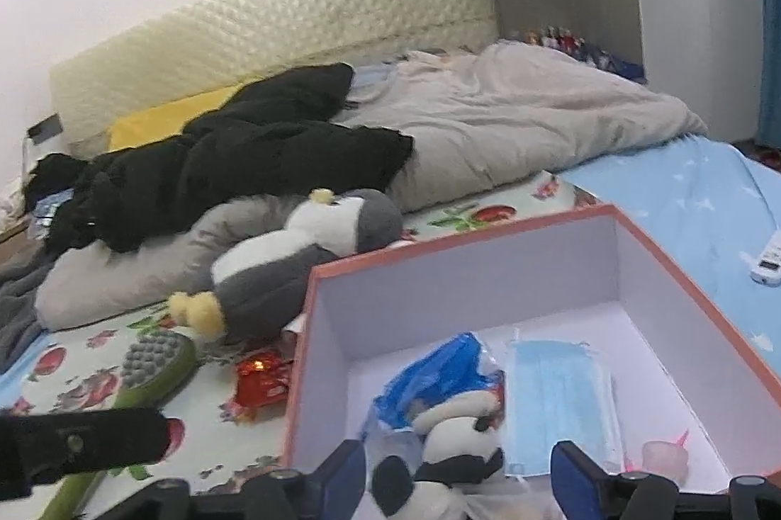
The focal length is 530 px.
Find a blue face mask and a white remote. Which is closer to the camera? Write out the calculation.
Blue face mask: at (557, 388), depth ≈ 43.6 cm
White remote: at (774, 263), depth ≈ 55.2 cm
Depths: 43.6 < 55.2
Answer: blue face mask
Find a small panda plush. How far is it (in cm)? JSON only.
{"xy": [423, 503], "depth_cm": 33.3}
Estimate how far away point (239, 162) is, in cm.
73.8
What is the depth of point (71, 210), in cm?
90.9
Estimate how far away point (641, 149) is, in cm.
91.7
